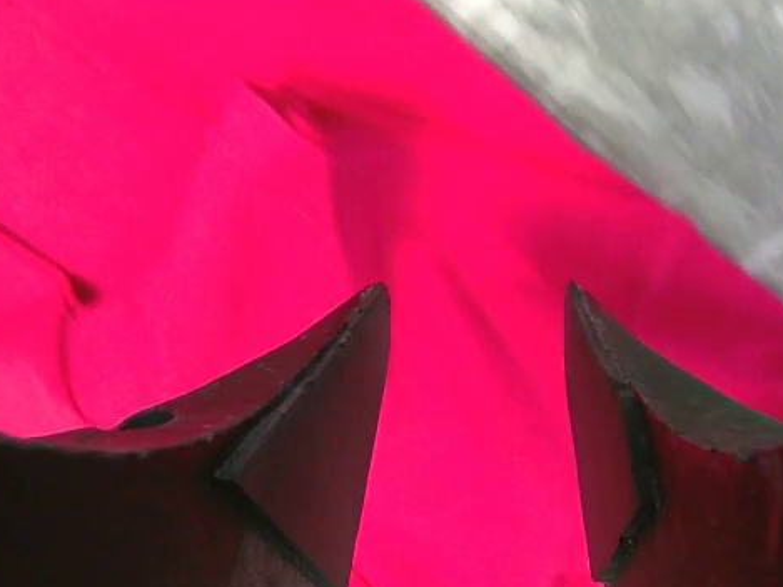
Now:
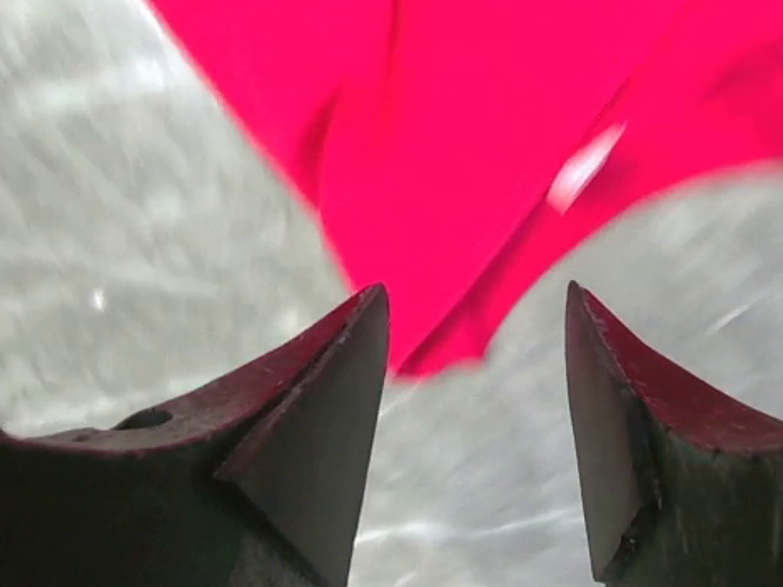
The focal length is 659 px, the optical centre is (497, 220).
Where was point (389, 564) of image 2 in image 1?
out of view
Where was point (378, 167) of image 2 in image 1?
out of view
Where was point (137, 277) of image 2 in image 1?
out of view
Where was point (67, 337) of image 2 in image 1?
out of view
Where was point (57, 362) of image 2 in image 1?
out of view
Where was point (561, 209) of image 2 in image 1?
out of view
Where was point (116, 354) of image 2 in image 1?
out of view
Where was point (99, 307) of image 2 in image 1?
out of view
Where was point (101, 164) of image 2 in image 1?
out of view
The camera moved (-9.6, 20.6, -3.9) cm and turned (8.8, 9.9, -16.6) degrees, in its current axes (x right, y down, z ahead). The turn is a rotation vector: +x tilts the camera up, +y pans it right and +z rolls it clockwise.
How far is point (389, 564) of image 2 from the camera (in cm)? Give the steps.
Match in image 1: out of view, so can't triangulate
Depth by eye ≈ 30.0 cm
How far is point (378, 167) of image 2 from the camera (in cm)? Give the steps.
Match in image 1: out of view, so can't triangulate
Depth by eye ≈ 25.7 cm
